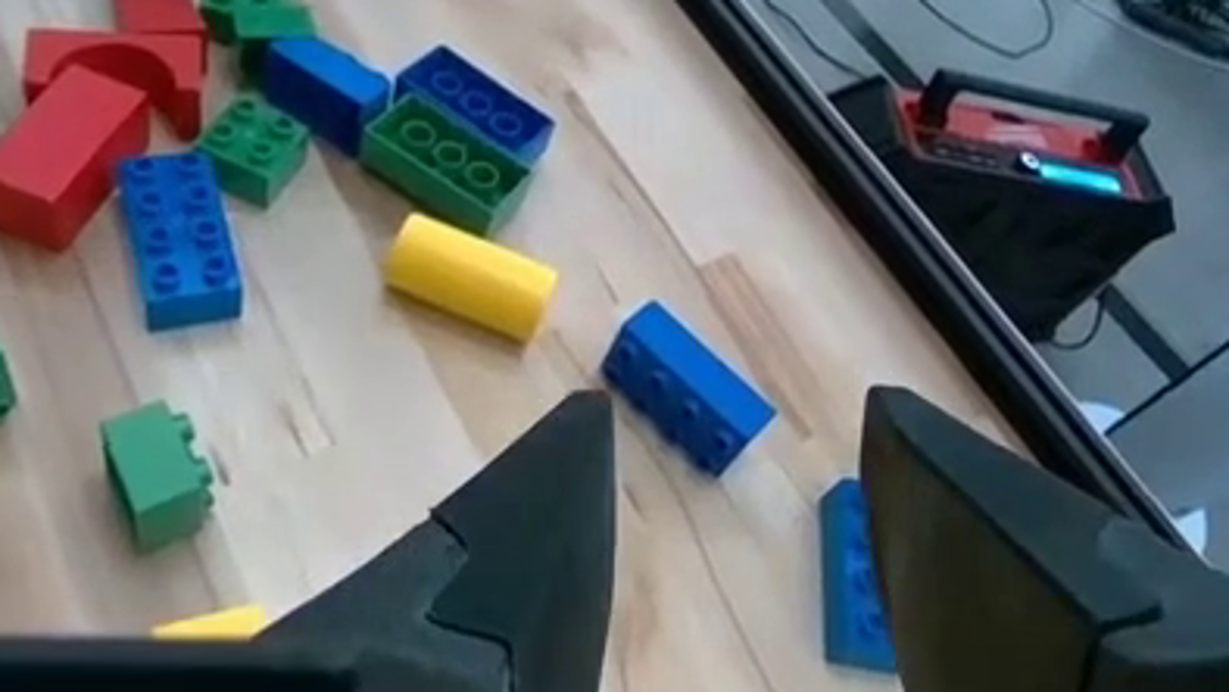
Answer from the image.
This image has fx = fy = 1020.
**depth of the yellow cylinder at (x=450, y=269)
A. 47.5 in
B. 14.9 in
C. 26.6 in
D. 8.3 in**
B

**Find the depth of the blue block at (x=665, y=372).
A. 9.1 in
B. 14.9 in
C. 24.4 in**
B

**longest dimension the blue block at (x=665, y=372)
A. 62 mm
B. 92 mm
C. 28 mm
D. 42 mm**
A

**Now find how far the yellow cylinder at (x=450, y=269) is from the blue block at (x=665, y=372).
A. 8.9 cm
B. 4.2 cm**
A

